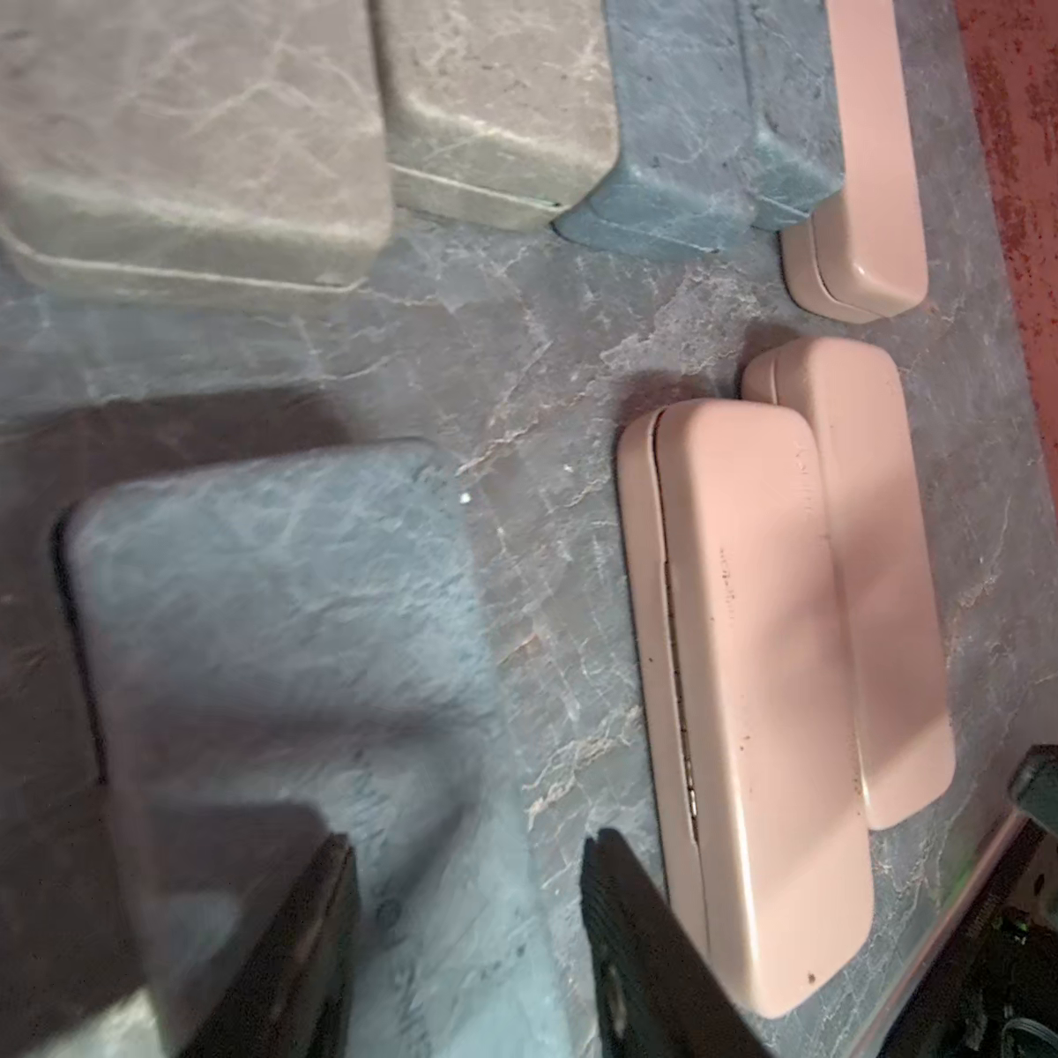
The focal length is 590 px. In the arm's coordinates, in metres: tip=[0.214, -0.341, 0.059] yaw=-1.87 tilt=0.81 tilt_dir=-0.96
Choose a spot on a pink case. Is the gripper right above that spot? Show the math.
Pink case: pixel (723, 516)
Spot straight below the gripper: (426, 831)
Offset right in the picture ≈ 0.095 m
Offset up in the picture ≈ 0.063 m
Picture right, in the arm's axes = (cos(yaw), sin(yaw)) = (cos(-1.87), sin(-1.87)) = (-0.295, -0.956)
Picture up, in the arm's axes = (-sin(yaw), cos(yaw)) = (0.956, -0.295)
Move = offset right * picture right + offset up * picture up = 0.095 * (-0.295, -0.956) + 0.063 * (0.956, -0.295) = (0.032, -0.109) m
Goal = tip + move = (0.214, -0.341) + (0.032, -0.109) = (0.246, -0.450) m
Length of the move = sqrt(0.032^2 + (-0.109)^2) = 0.114 m
Lined up (within 0.02 m)? 0.114 >= 0.02, so no
